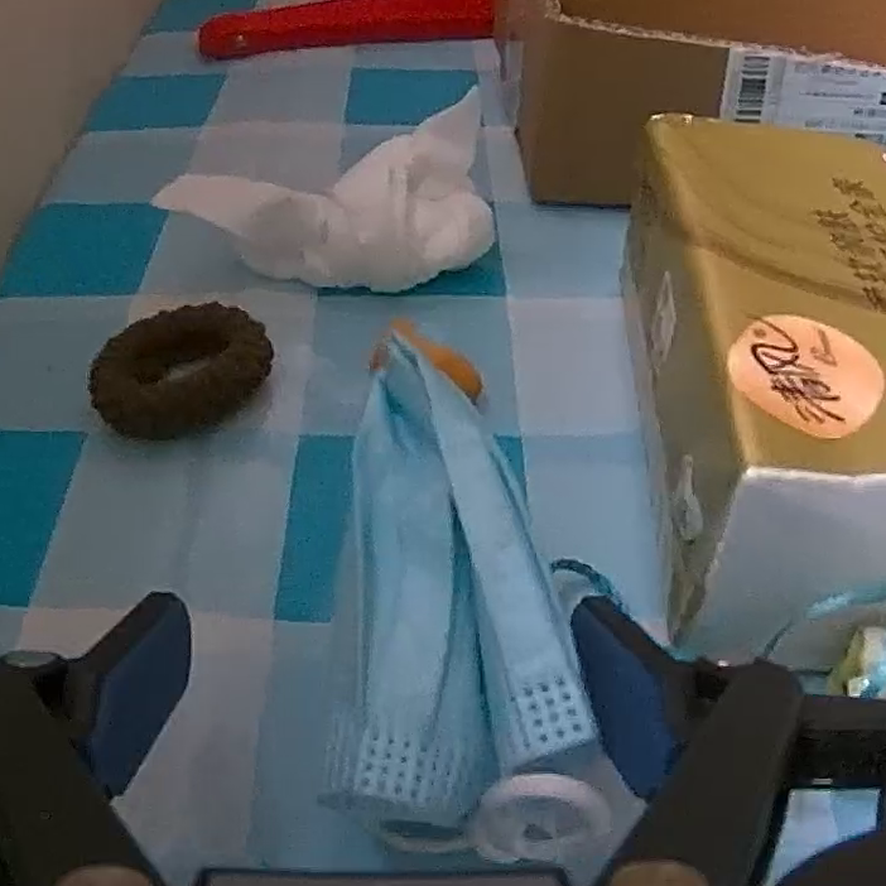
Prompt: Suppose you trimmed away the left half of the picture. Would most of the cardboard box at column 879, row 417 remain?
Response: yes

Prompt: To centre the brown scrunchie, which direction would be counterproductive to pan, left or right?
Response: right

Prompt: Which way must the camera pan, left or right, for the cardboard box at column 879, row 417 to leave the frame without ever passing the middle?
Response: left

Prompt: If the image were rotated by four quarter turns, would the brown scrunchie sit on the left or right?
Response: left

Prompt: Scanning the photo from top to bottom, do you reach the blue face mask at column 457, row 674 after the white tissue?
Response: yes

